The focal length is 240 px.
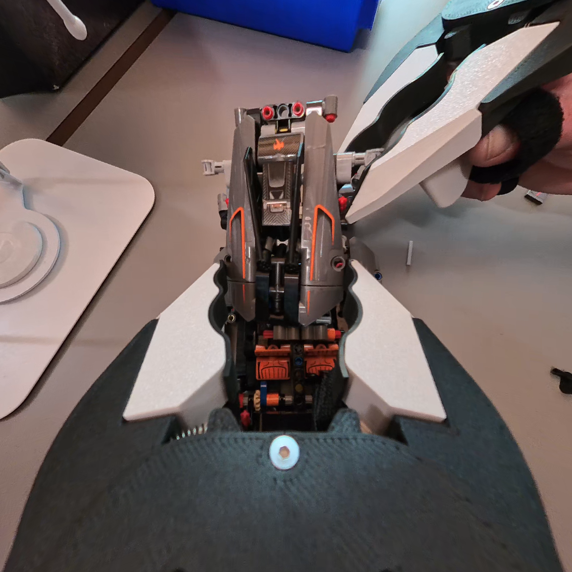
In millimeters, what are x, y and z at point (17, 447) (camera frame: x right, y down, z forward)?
(-186, 112, 166)

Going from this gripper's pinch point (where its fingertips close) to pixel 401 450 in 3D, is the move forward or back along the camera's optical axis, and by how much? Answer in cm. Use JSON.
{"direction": "back", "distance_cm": 10.2}

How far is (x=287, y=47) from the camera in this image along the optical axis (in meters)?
0.29

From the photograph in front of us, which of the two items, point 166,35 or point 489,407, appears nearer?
point 489,407

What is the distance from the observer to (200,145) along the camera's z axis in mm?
246

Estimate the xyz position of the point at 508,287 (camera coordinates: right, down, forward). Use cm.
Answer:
(19.3, 0.2, 20.8)

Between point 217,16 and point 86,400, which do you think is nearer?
point 86,400

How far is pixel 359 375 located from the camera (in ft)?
0.23

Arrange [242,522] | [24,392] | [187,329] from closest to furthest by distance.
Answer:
1. [242,522]
2. [187,329]
3. [24,392]

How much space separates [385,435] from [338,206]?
103 mm

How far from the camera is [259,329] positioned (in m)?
0.15

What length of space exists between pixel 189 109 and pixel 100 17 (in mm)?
158

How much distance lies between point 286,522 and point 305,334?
98 mm

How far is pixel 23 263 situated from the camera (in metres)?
0.19

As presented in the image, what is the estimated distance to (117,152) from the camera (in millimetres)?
242

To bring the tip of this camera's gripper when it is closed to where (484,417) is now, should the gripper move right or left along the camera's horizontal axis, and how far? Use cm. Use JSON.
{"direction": "right", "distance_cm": 4.9}

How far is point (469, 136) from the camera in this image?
102 millimetres

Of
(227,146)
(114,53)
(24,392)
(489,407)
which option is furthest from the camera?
(114,53)

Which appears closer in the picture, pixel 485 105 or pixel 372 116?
pixel 485 105

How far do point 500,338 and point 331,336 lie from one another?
157 mm

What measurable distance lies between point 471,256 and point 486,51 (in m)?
0.15

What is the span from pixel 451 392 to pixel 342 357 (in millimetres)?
29

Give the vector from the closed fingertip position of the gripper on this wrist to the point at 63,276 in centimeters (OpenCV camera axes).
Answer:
(-18.5, 0.7, 4.8)

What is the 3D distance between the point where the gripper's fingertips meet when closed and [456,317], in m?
0.15

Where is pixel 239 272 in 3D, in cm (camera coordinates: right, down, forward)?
(-2.6, -0.7, 13.2)

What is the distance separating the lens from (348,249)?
6.35 inches

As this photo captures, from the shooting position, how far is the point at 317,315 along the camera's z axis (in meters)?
0.13
